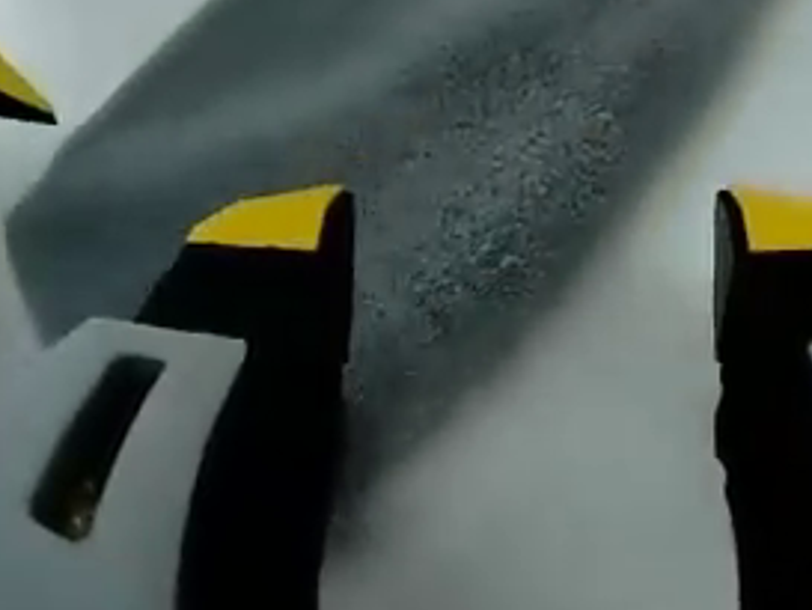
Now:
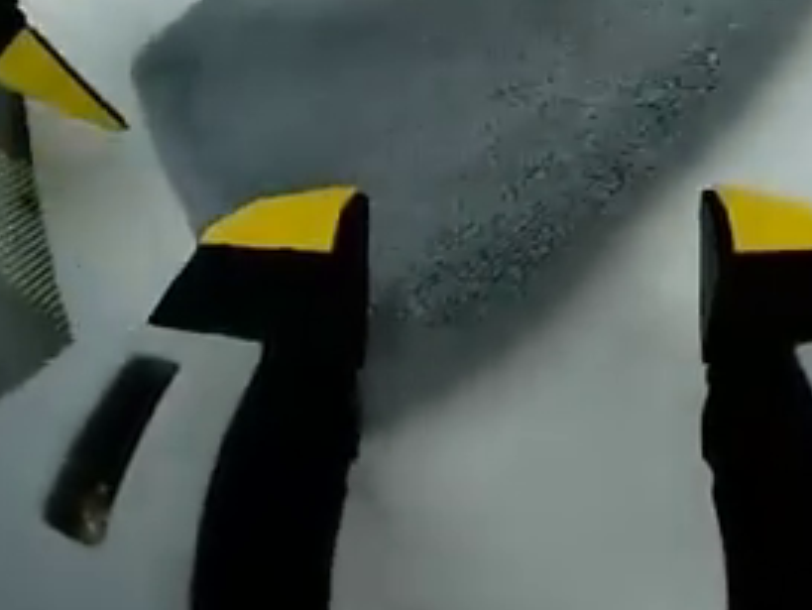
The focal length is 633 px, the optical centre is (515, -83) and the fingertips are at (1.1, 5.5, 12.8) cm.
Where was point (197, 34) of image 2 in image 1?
[66, 182]
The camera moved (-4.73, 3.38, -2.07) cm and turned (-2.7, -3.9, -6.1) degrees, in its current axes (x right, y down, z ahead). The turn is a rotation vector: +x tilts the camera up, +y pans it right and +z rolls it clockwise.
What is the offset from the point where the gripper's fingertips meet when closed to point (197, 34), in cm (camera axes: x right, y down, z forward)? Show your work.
Match in image 1: (66, 182)
Lens distortion: too large to triangulate
Estimated depth ≈ 20.1 cm
Right of the camera ≈ -11.3 cm
Down from the camera ≈ 4.1 cm
Offset = (right, down, depth) - fingertips = (-11.3, 4.1, 20.1) - (1.1, 5.5, 12.8) = (-12.4, -1.4, 7.3) cm
Between the fingers? no
